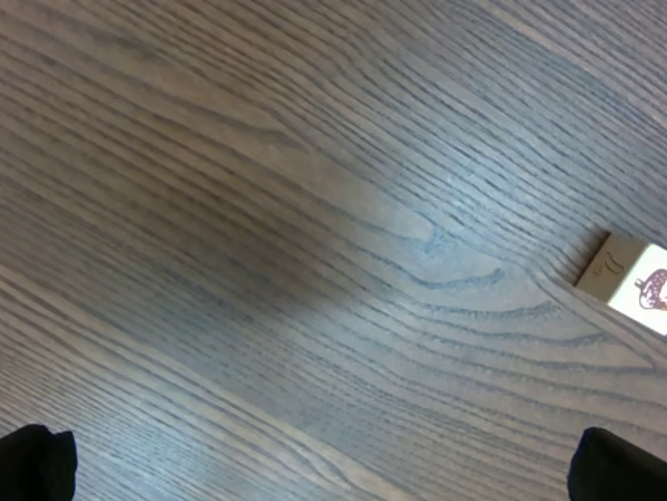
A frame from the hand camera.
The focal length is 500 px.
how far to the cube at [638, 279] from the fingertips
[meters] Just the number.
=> 0.181
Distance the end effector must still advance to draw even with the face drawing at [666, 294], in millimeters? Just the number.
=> 112
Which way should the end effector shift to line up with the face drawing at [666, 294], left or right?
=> right
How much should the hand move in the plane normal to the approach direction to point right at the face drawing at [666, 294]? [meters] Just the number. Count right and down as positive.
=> (0.151, 0.024)
